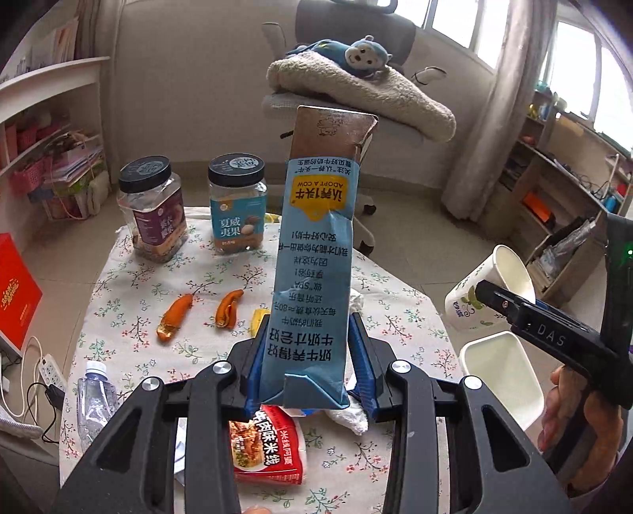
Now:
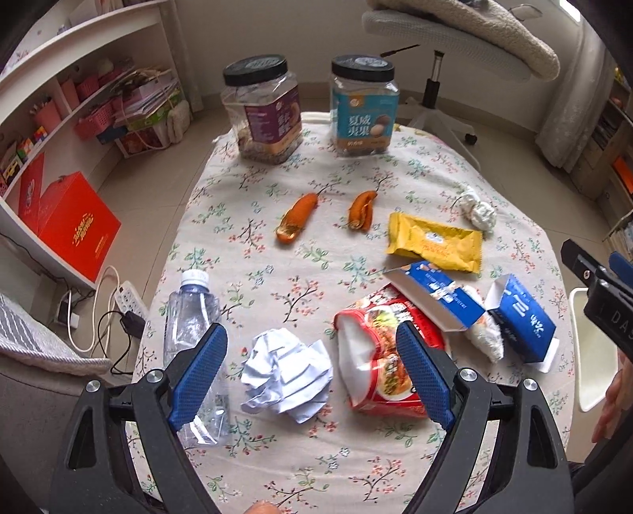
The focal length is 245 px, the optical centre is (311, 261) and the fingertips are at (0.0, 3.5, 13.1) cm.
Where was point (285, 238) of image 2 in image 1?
[163, 336]
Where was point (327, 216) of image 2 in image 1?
[199, 315]
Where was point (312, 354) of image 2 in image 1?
[182, 434]
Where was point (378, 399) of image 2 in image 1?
[237, 470]
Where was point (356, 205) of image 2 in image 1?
[222, 306]
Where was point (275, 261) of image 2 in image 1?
[157, 356]
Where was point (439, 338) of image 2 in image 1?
[289, 421]
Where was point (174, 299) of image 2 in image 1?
[82, 383]
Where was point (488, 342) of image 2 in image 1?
[346, 419]
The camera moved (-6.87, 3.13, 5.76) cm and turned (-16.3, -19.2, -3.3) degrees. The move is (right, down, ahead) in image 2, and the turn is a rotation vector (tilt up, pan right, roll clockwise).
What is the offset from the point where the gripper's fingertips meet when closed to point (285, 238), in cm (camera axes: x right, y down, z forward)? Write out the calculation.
Same point in image 1: (163, 336)
Lens distortion: too large to triangulate
Estimated depth: about 28.8 cm
Right of the camera: about -3.2 cm
Down from the camera: about -2.8 cm
From the fingertips = (right, down, depth) - fingertips = (-3.2, -2.8, 28.8) - (0.0, 3.5, 13.1) = (-3.2, -6.3, 15.7) cm
Is that point where the fingertips would close? no
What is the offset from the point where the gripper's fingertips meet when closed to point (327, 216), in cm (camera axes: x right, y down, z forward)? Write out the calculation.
Same point in image 1: (199, 315)
Lens distortion: too large to triangulate
Estimated depth: about 31.3 cm
Right of the camera: about 2.1 cm
Down from the camera: about -5.9 cm
From the fingertips = (right, down, depth) - fingertips = (2.1, -5.9, 31.3) - (0.0, 3.5, 13.1) = (2.1, -9.4, 18.2) cm
Is that point where the fingertips would close? no
